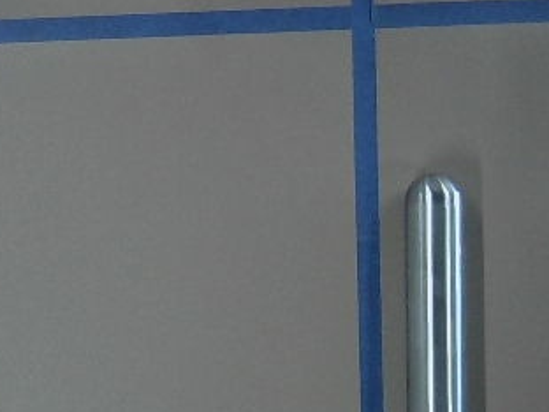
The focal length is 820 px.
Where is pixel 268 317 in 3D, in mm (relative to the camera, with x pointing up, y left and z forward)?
(-48, 3, 353)

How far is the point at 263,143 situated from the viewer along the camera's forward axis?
13.95 inches

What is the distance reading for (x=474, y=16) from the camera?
1.176ft

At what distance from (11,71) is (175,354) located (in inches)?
5.55

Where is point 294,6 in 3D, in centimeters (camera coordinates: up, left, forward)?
(8.4, -0.8, 35.6)

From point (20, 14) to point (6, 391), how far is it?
163 millimetres

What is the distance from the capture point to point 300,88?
0.355 meters

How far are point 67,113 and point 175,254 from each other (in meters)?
0.076

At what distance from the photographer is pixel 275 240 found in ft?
1.160

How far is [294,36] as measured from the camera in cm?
35.6

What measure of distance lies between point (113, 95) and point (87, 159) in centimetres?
2.9

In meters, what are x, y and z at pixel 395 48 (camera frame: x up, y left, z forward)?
(0.066, -0.051, 0.357)

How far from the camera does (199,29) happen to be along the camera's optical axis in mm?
354

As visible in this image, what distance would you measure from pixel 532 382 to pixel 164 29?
0.720 ft

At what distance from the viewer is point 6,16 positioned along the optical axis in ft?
1.153

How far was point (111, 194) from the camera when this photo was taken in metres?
0.352

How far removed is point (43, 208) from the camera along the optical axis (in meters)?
0.351

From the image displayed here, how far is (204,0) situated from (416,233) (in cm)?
13.3
